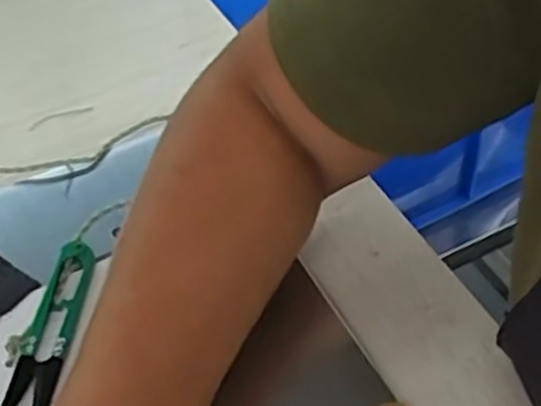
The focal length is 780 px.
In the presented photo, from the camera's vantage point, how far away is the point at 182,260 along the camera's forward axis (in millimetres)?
327

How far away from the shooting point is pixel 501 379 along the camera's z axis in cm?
36.2

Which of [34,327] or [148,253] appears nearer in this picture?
[148,253]

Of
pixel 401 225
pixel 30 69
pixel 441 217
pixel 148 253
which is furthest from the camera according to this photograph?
pixel 441 217

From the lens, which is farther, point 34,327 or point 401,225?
point 401,225

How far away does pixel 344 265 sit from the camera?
0.417 meters

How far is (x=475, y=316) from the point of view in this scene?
1.275 feet

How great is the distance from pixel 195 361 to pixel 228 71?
139mm

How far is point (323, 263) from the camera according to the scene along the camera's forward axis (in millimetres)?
417

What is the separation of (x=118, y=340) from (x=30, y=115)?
27.7 centimetres

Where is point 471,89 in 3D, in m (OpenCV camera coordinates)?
(0.080, -0.045, 0.308)

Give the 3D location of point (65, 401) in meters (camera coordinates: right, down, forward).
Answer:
(-0.079, 0.077, 0.302)

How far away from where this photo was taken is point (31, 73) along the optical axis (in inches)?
23.18

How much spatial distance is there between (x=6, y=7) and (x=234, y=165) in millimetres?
386

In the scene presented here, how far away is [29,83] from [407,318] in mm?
342

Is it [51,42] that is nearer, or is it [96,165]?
[96,165]

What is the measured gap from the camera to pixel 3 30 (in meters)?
0.625

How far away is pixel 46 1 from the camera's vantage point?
2.154 ft

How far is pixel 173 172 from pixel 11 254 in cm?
13.8

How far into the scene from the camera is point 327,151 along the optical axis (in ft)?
1.224

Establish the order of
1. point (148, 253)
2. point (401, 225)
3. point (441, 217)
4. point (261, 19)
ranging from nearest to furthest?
point (148, 253)
point (261, 19)
point (401, 225)
point (441, 217)

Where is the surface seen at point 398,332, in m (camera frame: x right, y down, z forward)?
(0.064, 0.065, 0.381)
